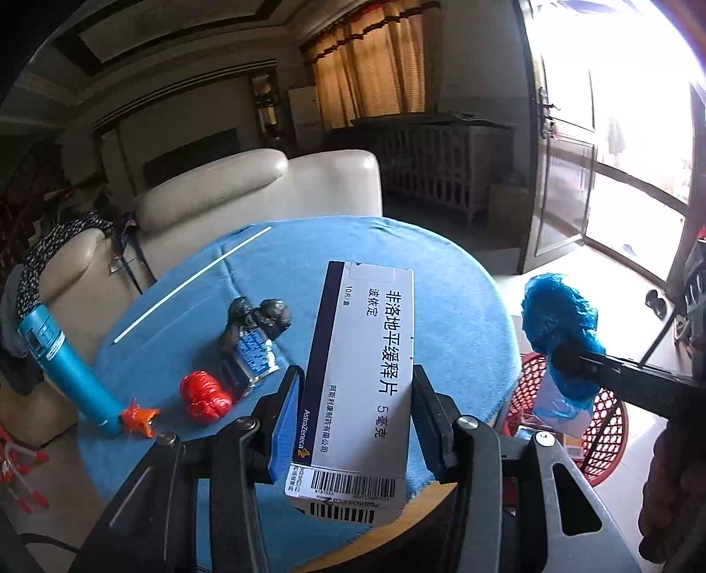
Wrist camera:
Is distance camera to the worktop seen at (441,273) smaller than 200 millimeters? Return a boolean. false
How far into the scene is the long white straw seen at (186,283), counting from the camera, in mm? 595 millimeters
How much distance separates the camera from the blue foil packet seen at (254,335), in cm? 35.7 centimeters
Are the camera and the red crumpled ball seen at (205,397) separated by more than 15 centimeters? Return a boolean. true
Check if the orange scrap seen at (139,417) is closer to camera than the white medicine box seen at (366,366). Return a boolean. false
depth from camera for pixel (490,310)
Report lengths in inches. 15.1 inches
